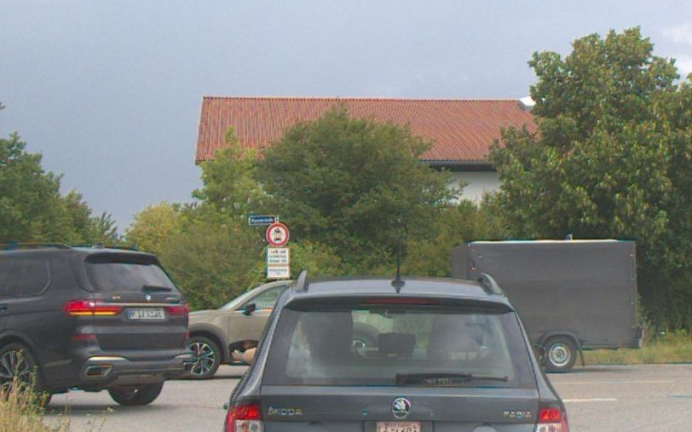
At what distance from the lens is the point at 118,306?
50.0 ft

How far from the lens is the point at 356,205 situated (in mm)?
41958

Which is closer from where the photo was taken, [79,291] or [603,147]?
[79,291]

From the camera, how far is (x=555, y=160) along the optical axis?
35617 millimetres

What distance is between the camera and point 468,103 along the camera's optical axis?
65.4 meters

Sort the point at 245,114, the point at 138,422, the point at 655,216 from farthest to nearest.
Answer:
the point at 245,114 > the point at 655,216 > the point at 138,422

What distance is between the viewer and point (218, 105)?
209 ft

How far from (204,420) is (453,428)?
9430 mm

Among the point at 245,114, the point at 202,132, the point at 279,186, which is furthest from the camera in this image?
the point at 245,114

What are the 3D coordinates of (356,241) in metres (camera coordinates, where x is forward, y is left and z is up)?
(42.28, -0.34, -0.76)

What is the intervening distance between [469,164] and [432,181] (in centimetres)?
867

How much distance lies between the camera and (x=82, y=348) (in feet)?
49.3

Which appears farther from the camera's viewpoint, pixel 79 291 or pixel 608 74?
pixel 608 74

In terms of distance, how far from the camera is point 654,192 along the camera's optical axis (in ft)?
116

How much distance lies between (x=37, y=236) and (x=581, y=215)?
111 feet

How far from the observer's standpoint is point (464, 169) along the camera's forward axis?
176 feet

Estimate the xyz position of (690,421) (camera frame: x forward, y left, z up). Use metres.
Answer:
(13.77, -3.51, -1.99)

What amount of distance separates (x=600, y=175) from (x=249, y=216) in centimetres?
1265

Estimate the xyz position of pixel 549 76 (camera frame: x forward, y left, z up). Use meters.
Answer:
(37.80, -5.61, 3.68)

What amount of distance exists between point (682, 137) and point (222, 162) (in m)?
18.1

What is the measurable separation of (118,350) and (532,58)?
966 inches

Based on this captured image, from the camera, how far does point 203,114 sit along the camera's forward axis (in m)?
61.3

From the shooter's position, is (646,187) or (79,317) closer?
(79,317)
